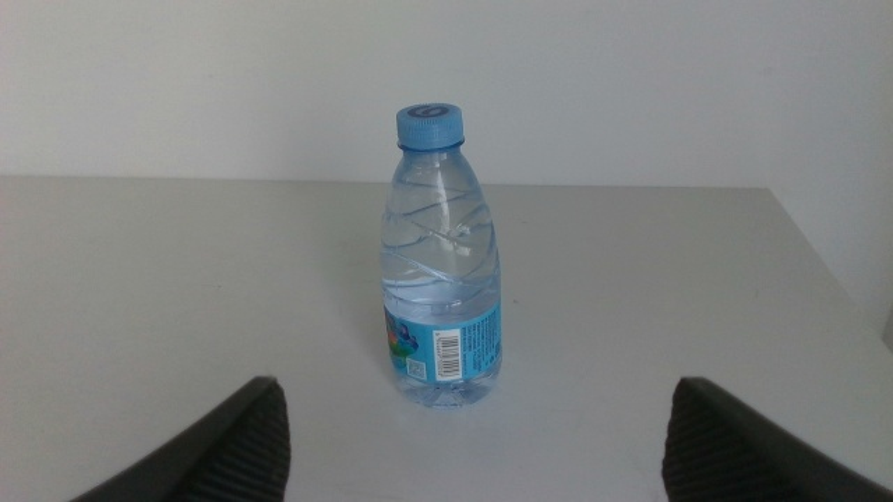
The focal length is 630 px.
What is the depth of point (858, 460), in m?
0.310
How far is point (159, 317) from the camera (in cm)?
45.7
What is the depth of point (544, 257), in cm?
51.8
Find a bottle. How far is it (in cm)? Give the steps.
Location: (438, 236)
Endpoints: (427, 105), (451, 405)
Size in pixels = √((451 - 427)² + (405 - 105)²) = 301 px
Physical size ≈ 16.4 cm
Distance = focal length × physical size / size in pixels = 630 × 16.4 / 301 = 34.3 cm
